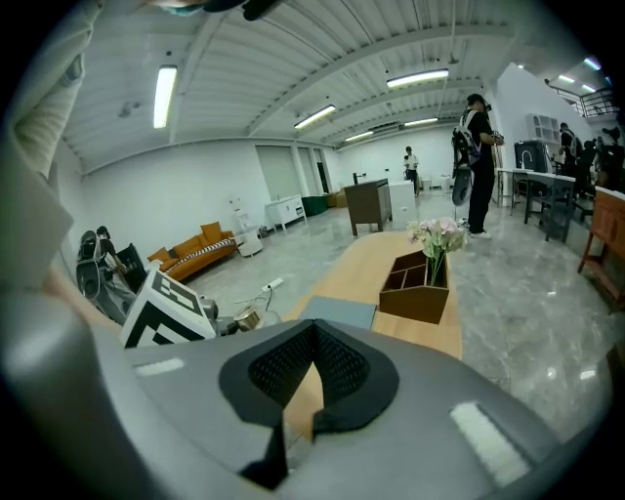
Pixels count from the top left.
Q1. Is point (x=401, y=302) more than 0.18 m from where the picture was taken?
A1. Yes

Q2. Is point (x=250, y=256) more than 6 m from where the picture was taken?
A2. No

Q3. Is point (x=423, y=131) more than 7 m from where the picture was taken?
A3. No

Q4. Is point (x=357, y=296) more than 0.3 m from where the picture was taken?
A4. Yes

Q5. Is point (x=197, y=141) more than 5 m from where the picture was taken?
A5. No

